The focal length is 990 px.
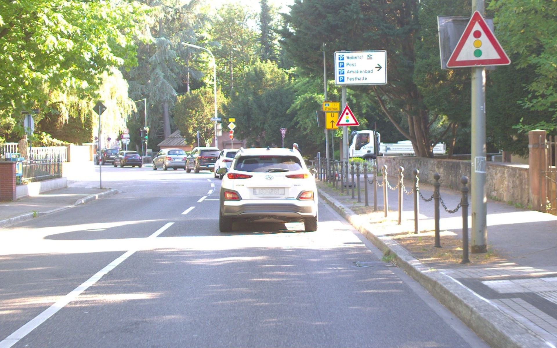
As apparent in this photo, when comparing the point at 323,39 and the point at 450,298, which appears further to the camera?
the point at 323,39

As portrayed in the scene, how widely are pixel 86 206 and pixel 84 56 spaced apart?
889cm

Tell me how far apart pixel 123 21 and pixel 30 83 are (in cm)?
371

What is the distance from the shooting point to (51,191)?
34387 millimetres

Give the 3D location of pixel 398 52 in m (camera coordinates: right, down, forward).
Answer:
(5.18, -5.01, 42.35)

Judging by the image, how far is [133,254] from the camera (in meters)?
14.2

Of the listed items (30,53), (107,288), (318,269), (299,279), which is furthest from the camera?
(30,53)

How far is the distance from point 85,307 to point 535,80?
24747 mm

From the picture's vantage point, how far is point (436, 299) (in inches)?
405

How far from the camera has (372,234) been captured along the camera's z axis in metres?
17.9

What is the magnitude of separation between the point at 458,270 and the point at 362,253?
124 inches

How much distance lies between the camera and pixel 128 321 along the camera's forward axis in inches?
341

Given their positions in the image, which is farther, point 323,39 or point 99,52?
point 323,39

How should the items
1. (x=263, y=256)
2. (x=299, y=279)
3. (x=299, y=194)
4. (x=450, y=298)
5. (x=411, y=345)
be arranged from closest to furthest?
(x=411, y=345), (x=450, y=298), (x=299, y=279), (x=263, y=256), (x=299, y=194)

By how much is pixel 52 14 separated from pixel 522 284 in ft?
76.4

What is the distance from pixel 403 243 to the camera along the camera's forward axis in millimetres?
14920

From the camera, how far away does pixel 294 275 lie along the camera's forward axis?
11.9 meters

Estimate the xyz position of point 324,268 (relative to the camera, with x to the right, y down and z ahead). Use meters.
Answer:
(0.60, 1.24, 12.55)

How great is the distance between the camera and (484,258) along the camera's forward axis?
41.8ft

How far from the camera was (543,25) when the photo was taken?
27.2m

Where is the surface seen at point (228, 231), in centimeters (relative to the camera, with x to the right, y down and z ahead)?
(-88, 112, 1821)

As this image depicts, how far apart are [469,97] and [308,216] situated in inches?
740

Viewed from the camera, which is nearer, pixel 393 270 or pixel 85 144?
pixel 393 270
